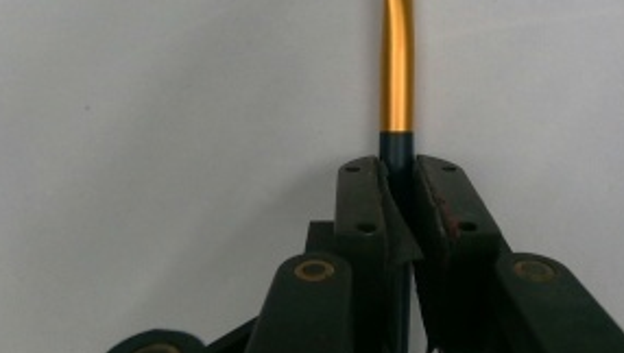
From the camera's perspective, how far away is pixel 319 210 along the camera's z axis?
0.354 feet

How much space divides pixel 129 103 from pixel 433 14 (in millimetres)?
70

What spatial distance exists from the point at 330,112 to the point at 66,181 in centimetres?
6.2

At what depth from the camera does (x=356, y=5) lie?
0.103 meters

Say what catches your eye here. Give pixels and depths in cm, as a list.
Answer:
- thin brush (396, 53): 10.2 cm

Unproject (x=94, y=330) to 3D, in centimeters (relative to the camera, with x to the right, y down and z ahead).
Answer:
(-5.0, 3.6, 11.4)

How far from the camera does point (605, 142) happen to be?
101 mm

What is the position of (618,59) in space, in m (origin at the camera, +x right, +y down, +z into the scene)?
(0.068, -0.026, 0.099)

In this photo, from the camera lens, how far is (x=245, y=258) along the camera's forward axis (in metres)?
0.110

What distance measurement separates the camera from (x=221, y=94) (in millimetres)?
107

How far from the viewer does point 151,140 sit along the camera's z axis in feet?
0.359

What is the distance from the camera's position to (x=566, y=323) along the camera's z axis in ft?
0.190

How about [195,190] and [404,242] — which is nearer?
[404,242]

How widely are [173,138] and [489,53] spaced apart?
0.073 metres

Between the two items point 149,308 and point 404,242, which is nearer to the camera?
point 404,242

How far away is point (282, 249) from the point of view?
10.9 cm

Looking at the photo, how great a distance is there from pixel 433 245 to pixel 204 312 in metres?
0.060
